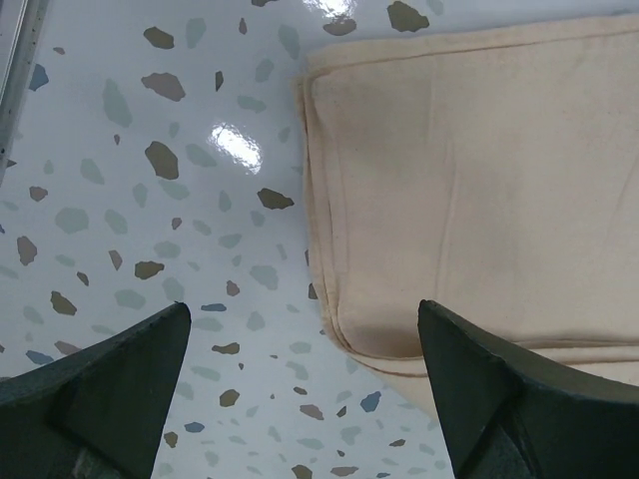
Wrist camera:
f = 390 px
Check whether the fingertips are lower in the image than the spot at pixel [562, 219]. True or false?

true

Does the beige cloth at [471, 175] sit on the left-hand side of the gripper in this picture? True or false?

false

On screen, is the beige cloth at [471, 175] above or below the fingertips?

above

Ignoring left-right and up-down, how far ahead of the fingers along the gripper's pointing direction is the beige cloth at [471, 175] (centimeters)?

7.8 cm

